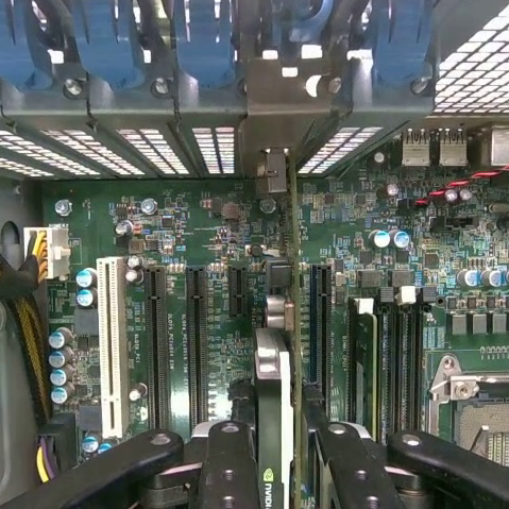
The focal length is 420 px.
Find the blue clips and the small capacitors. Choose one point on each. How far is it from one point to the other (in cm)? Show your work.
Blue clips: at (203, 41), depth: about 8.5 cm
Small capacitors: at (85, 275), depth: about 20.0 cm
Offset in the image plane: about 8.7 cm
Depth offset = 20.0 - 8.5 = 11.5 cm
Total distance = sqrt(offset in the image plane^2 + depth offset^2) = sqrt(8.7^2 + 11.5^2) = 14.4 cm
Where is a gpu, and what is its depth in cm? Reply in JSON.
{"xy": [274, 424], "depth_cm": 13.2}
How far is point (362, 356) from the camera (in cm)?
19.7
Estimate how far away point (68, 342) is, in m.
0.21
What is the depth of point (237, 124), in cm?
11.1
